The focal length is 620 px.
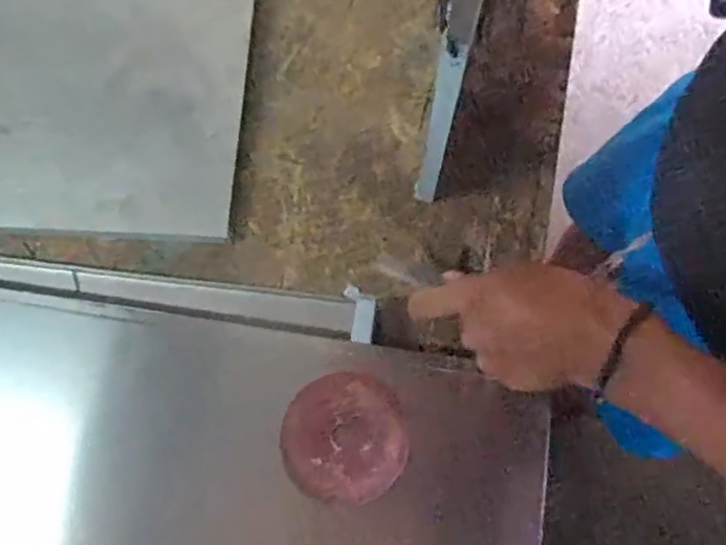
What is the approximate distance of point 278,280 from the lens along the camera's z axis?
0.530 meters

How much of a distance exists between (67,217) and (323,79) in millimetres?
256

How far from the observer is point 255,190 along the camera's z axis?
0.556 meters

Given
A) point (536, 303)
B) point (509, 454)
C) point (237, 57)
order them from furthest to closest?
point (509, 454) → point (237, 57) → point (536, 303)

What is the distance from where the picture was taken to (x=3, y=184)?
0.569 m

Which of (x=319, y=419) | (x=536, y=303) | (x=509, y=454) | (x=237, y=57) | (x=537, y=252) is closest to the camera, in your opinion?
(x=536, y=303)

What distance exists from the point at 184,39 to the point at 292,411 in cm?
37.0

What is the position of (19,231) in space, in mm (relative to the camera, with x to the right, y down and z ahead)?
(-297, -36, 559)

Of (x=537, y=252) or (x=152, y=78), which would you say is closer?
(x=537, y=252)

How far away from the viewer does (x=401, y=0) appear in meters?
0.586

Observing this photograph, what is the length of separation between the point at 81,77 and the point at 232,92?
0.145 meters

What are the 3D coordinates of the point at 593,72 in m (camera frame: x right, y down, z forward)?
(0.548, -0.474, 1.454)

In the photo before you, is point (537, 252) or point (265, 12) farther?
point (265, 12)

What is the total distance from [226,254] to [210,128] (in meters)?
0.120

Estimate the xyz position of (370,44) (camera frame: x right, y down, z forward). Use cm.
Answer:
(0.7, -21.1, 57.9)

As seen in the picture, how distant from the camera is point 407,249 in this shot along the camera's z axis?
1.751 feet

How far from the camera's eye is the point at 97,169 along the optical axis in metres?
0.568

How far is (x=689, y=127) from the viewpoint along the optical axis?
482 millimetres

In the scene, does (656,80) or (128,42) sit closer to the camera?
(128,42)

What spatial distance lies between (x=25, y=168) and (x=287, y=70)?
24.8 centimetres

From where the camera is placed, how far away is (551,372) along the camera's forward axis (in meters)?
0.390

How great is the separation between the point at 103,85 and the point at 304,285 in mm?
274

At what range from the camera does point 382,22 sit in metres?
0.583
